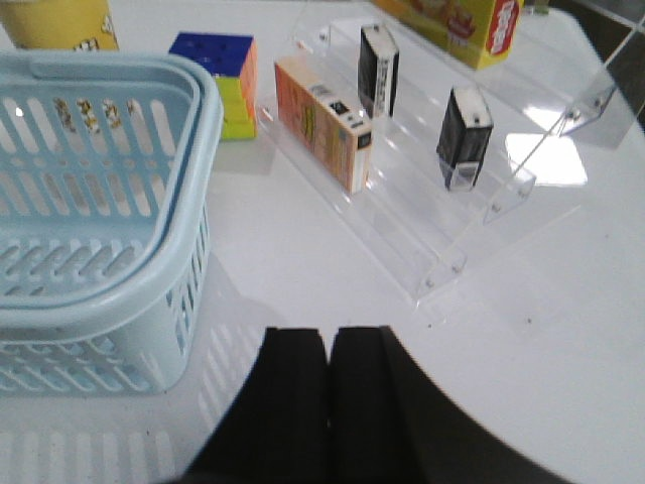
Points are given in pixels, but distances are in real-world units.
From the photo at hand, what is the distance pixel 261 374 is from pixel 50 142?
405 millimetres

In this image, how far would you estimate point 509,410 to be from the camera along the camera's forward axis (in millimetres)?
388

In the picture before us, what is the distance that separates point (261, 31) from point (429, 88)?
0.900 ft

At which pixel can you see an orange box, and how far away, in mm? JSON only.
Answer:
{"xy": [323, 121], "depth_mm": 506}

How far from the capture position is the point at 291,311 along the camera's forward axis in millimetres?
443

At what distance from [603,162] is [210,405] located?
1.633 feet

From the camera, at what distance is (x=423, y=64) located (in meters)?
0.694

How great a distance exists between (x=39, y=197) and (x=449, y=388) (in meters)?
0.402

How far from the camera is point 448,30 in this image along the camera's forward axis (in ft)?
1.434

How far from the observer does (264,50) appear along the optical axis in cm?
71.3

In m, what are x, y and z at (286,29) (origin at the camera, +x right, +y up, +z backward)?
(-0.049, 0.303, -0.756)

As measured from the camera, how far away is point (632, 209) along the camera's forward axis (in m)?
0.528

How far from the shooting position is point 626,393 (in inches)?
15.67

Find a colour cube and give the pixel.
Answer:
[223, 81]

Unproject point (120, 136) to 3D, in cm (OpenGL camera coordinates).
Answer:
(-16.8, 7.9, -42.2)

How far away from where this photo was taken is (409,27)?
1.570 ft

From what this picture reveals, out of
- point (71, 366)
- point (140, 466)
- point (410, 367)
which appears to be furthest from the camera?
point (140, 466)

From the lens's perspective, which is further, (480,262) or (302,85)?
(302,85)

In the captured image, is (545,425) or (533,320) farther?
(533,320)
